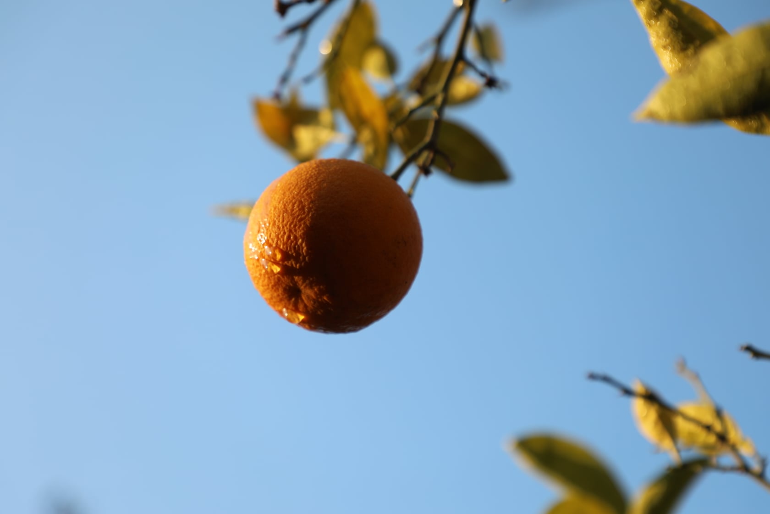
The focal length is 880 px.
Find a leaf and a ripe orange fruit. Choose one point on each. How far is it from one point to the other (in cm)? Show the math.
Leaf: pixel (455, 148), depth ~ 44.1 cm
Ripe orange fruit: pixel (332, 245), depth ~ 33.3 cm
Gap across the image ~ 7.4 cm
Depth gap = 44.1 - 33.3 = 10.8 cm
Total distance = sqrt(gap across the image**2 + depth gap**2) = sqrt(7.4**2 + 10.8**2) = 13.1 cm
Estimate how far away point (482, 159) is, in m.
0.434
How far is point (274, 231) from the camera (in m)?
0.343
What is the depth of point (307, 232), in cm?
33.5
